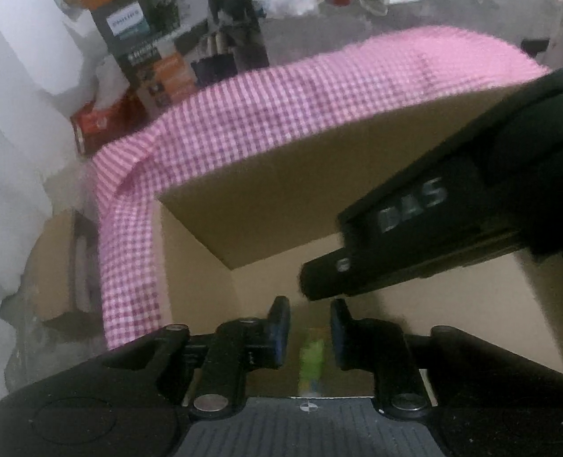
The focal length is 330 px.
Q1. Can you tell how far the surface at x=515, y=341 is from the camera in centimetres?
A1. 19

Q2. Which lies at a shorter distance from the camera: the surface at x=536, y=281 or the surface at x=559, y=362?
A2. surface at x=559, y=362

Q3. Looking from the camera, how much further away is the surface at x=220, y=40 than the surface at x=59, y=281 in centimetres?
A3. 22

Q4. Depth to the surface at x=63, y=245, please. (Unit: centimetres)
A4. 70

Q5. What is the depth value of the surface at x=143, y=282 in centimetres?
A5. 27

